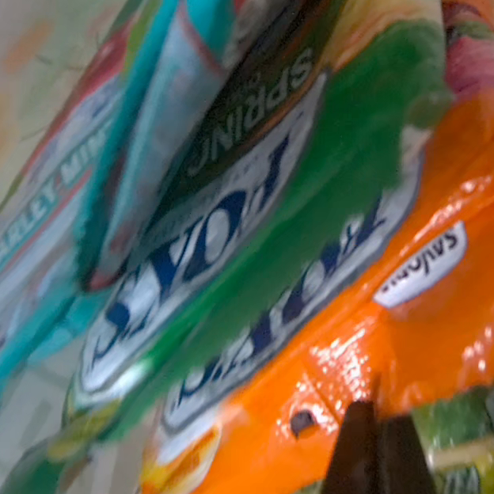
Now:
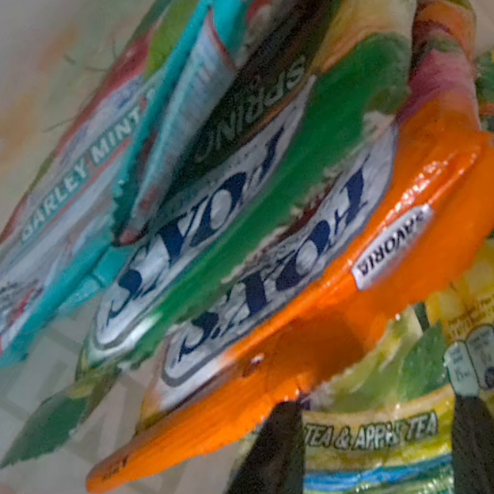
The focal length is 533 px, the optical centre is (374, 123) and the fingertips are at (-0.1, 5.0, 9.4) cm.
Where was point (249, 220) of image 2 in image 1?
[250, 249]
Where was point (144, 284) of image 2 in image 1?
[132, 321]
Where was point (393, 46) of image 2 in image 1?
[425, 36]
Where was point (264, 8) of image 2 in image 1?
out of view
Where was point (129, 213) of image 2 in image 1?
[98, 255]
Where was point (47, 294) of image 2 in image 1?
[11, 345]
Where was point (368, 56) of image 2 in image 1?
[392, 49]
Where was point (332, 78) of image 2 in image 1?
[348, 77]
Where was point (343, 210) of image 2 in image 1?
[356, 228]
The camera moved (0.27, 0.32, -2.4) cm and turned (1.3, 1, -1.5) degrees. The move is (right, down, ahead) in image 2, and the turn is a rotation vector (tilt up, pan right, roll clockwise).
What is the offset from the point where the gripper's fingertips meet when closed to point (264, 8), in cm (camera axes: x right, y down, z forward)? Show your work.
Match in image 1: out of view, so can't triangulate
Estimated depth: about 11.5 cm
Right of the camera: about -2.4 cm
Down from the camera: about -2.3 cm
Offset = (right, down, depth) - fingertips = (-2.4, -2.3, 11.5) - (-0.1, 5.0, 9.4) = (-2.3, -7.3, 2.1) cm
Would closing now pinch that exact spot? no
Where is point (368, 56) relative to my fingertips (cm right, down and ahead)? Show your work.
Match in image 1: (392, 49)
Lens distortion: small
Corrected for the turn = (392, 49) rotated by (-1.3, -1, 1.5) degrees = (384, 62)
Parallax in x = 384 - 368 = 16 px
Pixels from centre = 384 - 374 = 10 px
Depth = (focal length * move right - pixels from centre * move ahead) / parallax = (533 * 0.27 - 10 * (-2.4)) / 16 = (143.91 - (-24)) / 16 = 167.91 / 16 = 10.5 cm
Right of the camera = (x - centre x) * depth / focal length = (368 - 374) * 10.5 / 533 = -0.1 cm
Down from the camera = (y - centre y) * depth / focal length = (56 - 123) * 10.5 / 533 = -1.3 cm
Offset = (right, down, depth) - fingertips = (-0.1, -1.3, 10.5) - (-0.1, 5.0, 9.4) = (0.0, -6.3, 1.1) cm
Would closing now pinch that exact spot? no
